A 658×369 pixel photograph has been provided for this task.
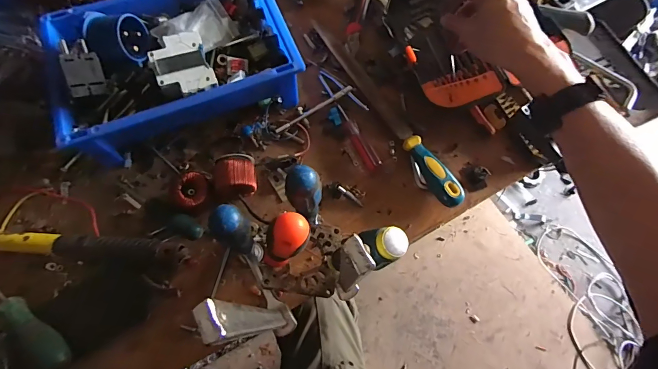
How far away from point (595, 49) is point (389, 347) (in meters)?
0.900

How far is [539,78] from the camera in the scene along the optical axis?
328mm

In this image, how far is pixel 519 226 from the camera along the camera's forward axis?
1215 mm

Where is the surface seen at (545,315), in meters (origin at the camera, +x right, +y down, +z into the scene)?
(0.678, 0.410, 1.075)

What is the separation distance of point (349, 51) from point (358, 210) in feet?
0.822

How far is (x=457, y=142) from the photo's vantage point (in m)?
0.500

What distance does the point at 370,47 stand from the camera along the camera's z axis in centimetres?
54.5

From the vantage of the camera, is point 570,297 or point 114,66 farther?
point 570,297

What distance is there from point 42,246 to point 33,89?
0.213 meters

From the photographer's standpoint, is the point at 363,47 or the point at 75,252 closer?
the point at 75,252

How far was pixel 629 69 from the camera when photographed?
20.11 inches

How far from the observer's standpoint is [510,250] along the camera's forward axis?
114.4 centimetres

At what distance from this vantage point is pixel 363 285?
109.0 centimetres

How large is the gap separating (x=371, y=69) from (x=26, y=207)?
52.4 centimetres

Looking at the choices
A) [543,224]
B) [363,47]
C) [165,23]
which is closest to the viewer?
[165,23]

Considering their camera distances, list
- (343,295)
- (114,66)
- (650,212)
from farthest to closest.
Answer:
1. (114,66)
2. (343,295)
3. (650,212)

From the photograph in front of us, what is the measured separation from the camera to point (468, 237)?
3.809 ft

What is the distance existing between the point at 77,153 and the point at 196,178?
0.652 feet

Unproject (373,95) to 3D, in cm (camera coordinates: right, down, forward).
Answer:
(6.7, -13.2, 51.0)

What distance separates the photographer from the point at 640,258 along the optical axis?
0.914ft

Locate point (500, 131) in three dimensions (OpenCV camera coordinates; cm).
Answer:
(24.3, -7.5, 48.8)

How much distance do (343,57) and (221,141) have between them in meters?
0.220

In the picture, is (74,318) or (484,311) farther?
(484,311)
